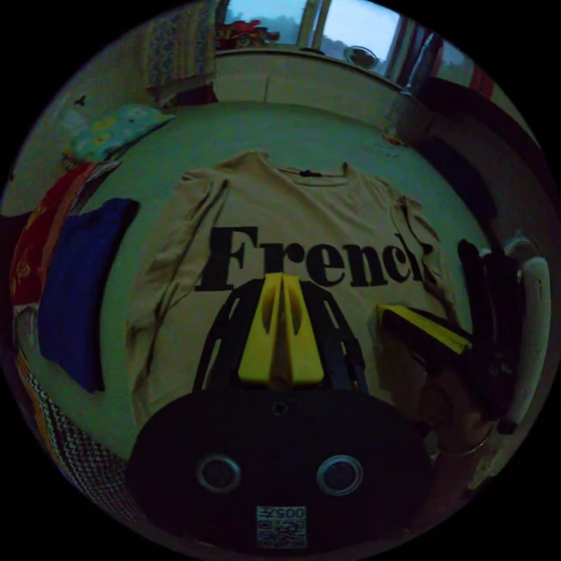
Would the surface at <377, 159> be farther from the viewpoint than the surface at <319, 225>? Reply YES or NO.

YES

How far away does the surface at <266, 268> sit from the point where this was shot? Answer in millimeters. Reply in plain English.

Close to 251 mm.

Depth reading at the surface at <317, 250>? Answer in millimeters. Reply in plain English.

It's 274 mm away.

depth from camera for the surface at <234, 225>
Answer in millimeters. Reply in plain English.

Estimated at 268 mm.

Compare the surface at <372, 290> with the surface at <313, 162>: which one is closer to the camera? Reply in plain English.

The surface at <372, 290> is the nearer one.

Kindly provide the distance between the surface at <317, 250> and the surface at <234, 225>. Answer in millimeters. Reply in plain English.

~149 mm

